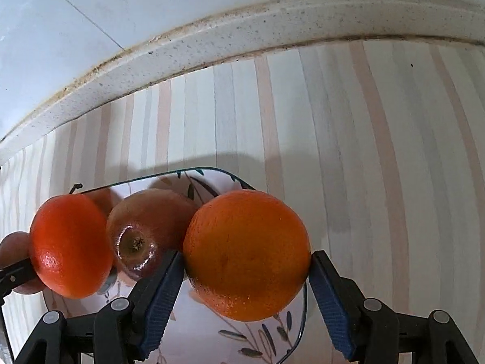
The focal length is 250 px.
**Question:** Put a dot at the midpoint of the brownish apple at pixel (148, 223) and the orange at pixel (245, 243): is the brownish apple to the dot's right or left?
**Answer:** Left

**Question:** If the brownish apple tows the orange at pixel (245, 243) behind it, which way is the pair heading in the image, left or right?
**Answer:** Left

